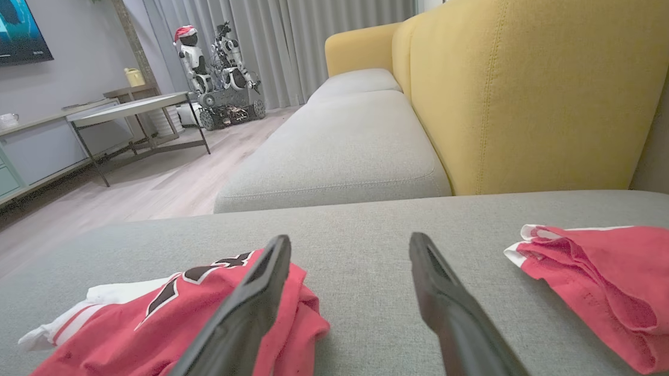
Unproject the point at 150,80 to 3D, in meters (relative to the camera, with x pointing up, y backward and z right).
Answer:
(1.089, -3.172, -1.873)

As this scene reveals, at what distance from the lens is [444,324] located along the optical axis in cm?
7.4

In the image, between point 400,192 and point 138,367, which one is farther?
point 400,192

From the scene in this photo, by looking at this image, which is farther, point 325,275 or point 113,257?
point 113,257

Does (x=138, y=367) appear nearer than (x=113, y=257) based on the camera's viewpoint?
Yes

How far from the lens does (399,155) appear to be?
0.706 m

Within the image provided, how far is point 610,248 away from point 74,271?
25.41 inches

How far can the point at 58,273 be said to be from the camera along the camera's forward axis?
0.438 metres

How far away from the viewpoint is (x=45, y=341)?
0.783ft

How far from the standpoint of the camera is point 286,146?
2.861 feet

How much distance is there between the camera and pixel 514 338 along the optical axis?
0.705 ft

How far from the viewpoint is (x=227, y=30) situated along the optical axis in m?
3.386

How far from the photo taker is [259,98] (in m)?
3.514

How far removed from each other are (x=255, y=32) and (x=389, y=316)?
3973mm

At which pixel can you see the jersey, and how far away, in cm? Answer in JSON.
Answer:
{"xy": [158, 334], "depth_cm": 20.4}

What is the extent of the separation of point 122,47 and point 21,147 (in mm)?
1792

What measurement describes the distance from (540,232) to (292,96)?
3.883 m

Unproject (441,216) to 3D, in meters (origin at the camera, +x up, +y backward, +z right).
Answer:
(-0.038, -0.395, 0.145)
